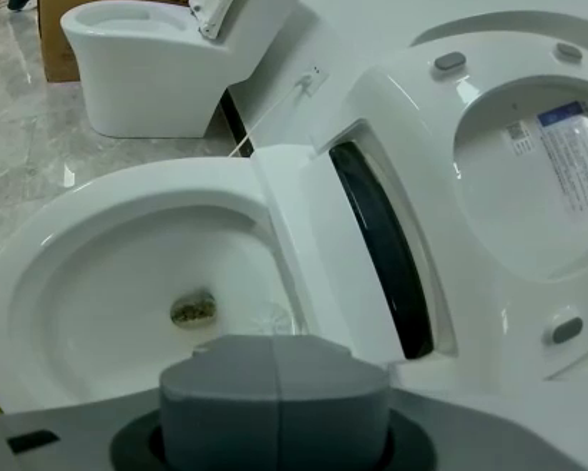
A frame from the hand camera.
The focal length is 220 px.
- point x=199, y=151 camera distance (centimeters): 77.1
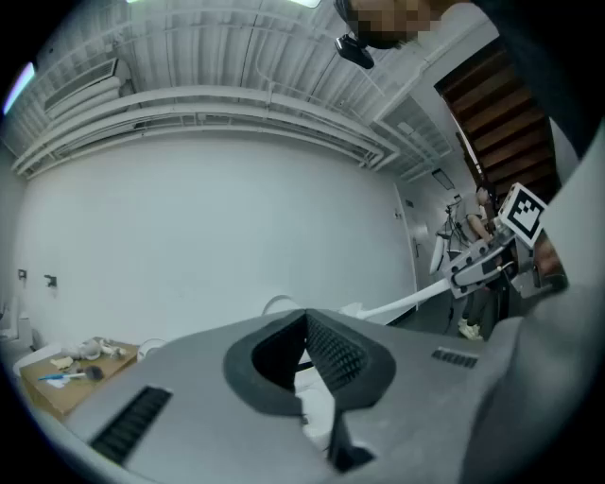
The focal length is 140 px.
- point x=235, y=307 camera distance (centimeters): 88.3
